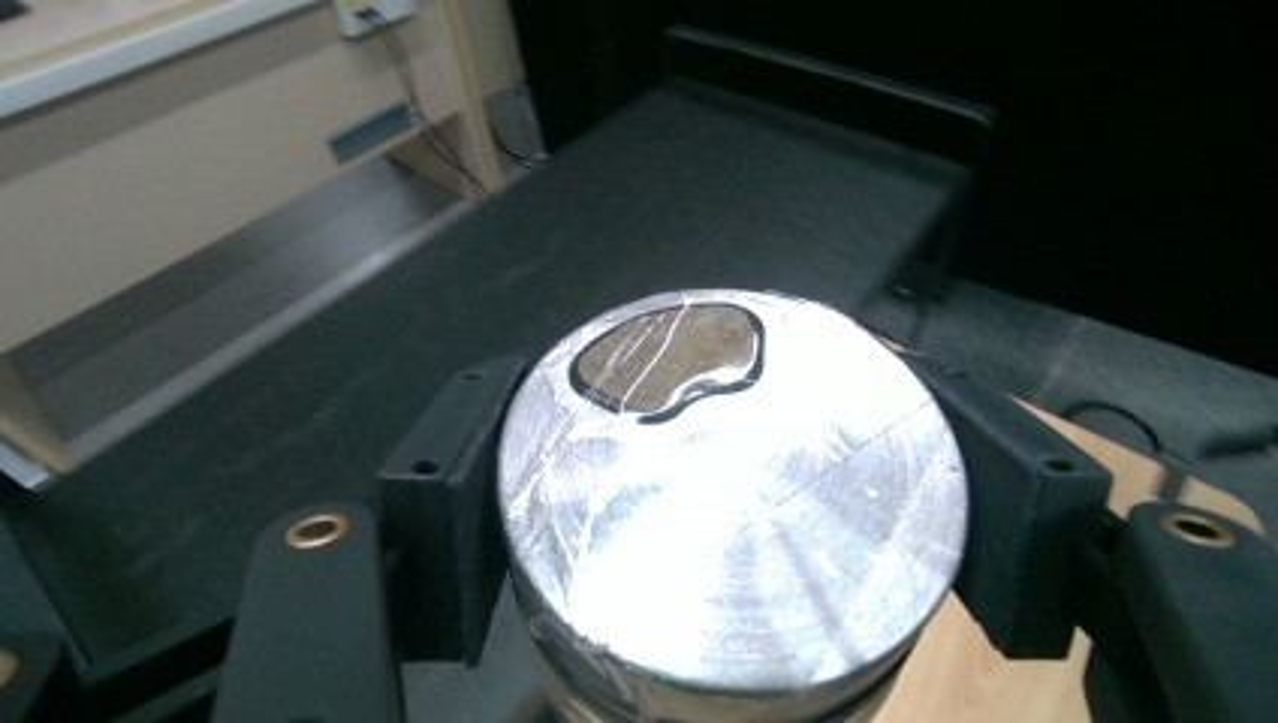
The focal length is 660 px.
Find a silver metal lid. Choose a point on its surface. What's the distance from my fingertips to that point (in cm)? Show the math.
Where the fingertips would meet: pixel (694, 405), depth ≈ 11.4 cm
Silver metal lid: pixel (733, 489), depth ≈ 7.4 cm
Ahead = object depth − fingertip depth = 7.4 − 11.4 = -4.0 cm
Right of the fingertips ≈ 0.1 cm
Down from the fingertips ≈ 0.7 cm
Total distance = √(ahead² + right² + down²) = √((-4.0)² + 0.1² + 0.7²) = 4.1 cm
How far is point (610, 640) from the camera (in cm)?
6.4
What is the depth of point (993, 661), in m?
0.56
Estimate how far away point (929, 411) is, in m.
0.08
